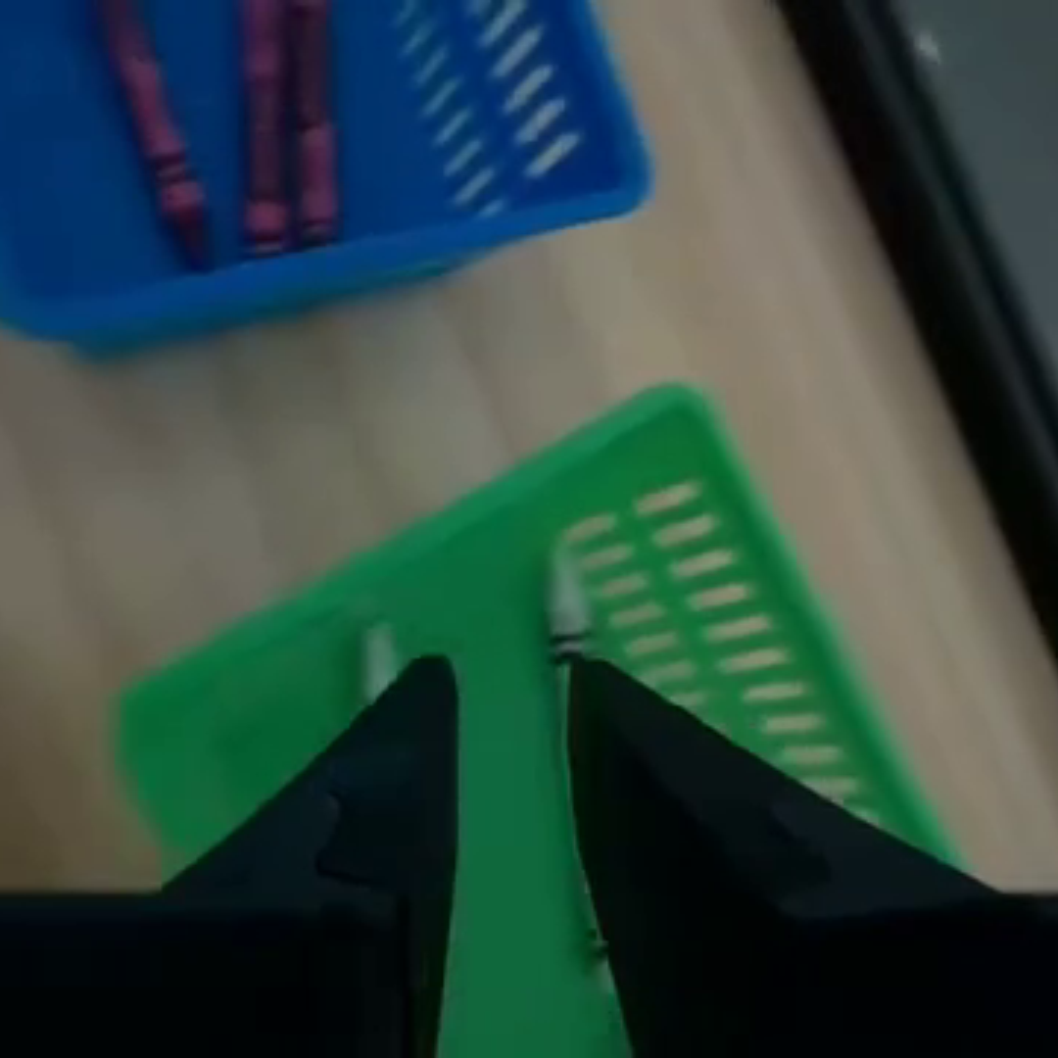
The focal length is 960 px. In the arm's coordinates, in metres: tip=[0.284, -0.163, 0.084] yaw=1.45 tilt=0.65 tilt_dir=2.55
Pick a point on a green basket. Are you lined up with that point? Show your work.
Green basket: at (639, 495)
Where the gripper would land if it went straight down: (329, 717)
Error right in the image ≈ 0.050 m
Error up in the image ≈ 0.041 m
Image right, in the arm's axes = (cos(yaw), sin(yaw)) = (cos(1.45), sin(1.45)) = (0.121, 0.993)
Image up, in the arm's axes = (-sin(yaw), cos(yaw)) = (-0.993, 0.121)
Move = error right · image right + error up · image up = 0.050 · (0.121, 0.993) + 0.041 · (-0.993, 0.121) = (-0.035, 0.055) m
Goal = tip + move = (0.284, -0.163) + (-0.035, 0.055) = (0.249, -0.108) m
Distance to move = √((-0.035)² + 0.055²) = 0.065 m
Lined up (within 0.02 m)? 0.065 ≥ 0.02, so no
